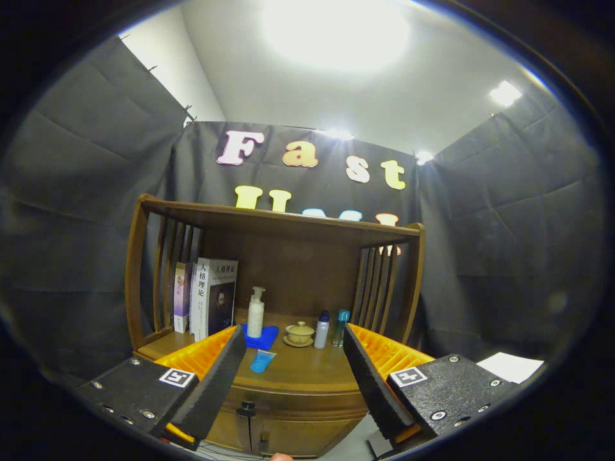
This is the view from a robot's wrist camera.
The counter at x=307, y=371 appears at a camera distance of 38 cm.
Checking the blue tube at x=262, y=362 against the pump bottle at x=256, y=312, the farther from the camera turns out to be the pump bottle.
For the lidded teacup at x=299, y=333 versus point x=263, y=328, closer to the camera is the lidded teacup at x=299, y=333.
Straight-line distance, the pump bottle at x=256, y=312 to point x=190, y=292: 19 cm.
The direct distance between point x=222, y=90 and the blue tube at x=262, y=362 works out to 269 cm.
